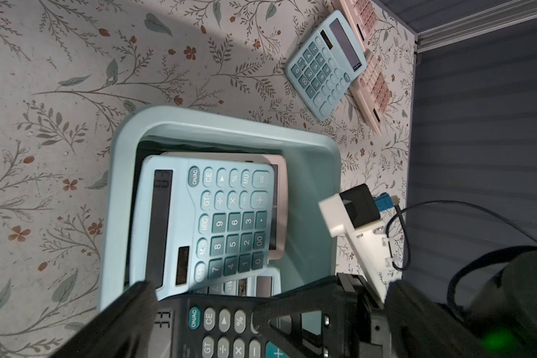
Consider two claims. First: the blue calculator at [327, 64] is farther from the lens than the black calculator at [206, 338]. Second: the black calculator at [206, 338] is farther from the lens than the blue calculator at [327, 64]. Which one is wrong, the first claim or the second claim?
the second claim
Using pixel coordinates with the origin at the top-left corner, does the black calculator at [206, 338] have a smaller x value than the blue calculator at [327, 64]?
yes
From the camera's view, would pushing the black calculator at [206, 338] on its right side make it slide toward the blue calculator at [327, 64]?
no
